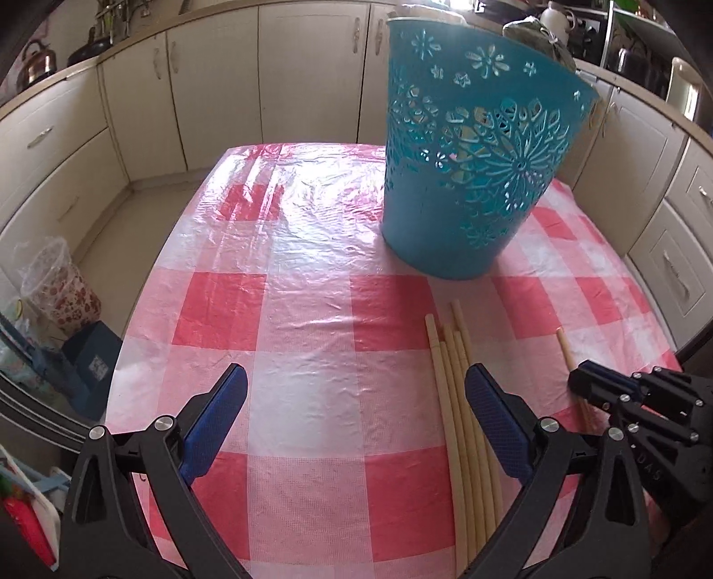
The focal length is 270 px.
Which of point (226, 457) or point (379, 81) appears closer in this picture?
point (226, 457)

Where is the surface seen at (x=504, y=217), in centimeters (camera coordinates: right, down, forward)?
(8.7, -4.2, 13.9)

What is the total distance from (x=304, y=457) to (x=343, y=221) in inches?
6.79

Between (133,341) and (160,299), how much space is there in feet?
0.114

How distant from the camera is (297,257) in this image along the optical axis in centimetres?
18.8

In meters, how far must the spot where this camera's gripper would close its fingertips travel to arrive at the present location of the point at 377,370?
0.019

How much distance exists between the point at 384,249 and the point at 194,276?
0.454 feet

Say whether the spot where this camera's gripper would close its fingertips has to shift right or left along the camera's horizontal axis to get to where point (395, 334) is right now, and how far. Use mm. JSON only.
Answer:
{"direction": "right", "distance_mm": 24}

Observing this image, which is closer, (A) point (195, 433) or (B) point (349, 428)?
(A) point (195, 433)

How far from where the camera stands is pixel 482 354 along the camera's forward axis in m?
0.152

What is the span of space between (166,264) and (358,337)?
147 mm

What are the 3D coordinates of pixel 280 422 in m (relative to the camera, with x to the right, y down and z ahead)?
(-0.036, 0.064, 0.118)

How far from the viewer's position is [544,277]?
0.660 feet

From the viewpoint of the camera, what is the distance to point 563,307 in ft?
0.593

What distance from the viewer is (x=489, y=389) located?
0.283ft

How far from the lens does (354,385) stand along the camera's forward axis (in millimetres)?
135

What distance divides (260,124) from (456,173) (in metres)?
1.013

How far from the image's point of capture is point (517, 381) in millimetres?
141

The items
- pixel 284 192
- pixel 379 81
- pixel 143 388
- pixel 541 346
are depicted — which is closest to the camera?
pixel 143 388

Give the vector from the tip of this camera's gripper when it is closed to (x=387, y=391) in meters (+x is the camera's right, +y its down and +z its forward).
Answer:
(0.017, 0.018, 0.004)

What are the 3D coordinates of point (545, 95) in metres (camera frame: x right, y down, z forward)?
(0.083, -0.084, 0.074)

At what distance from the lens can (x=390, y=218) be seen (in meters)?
0.188

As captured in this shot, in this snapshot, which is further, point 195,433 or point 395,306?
point 395,306

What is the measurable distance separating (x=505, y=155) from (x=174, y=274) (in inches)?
8.41

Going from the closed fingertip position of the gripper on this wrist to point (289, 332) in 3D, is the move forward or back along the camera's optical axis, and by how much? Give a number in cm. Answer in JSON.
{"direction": "forward", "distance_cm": 2.1}

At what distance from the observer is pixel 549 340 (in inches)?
6.35

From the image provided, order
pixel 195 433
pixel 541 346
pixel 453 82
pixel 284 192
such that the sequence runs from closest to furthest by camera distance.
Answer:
pixel 195 433 → pixel 453 82 → pixel 541 346 → pixel 284 192
